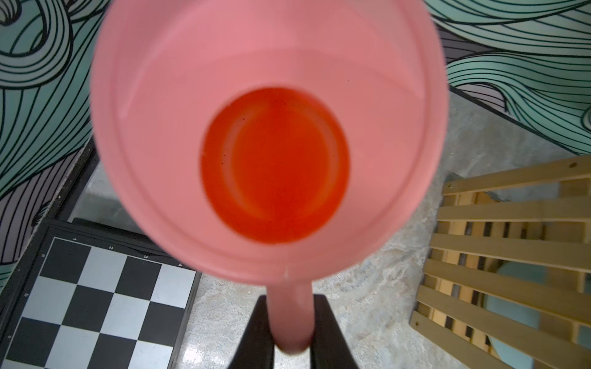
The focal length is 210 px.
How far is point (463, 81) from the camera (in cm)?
36.0
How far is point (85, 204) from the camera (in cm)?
24.9
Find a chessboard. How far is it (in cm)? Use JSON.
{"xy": [103, 305], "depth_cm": 20.6}
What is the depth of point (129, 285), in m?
0.212
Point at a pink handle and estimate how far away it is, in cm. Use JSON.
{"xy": [290, 299], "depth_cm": 6.2}
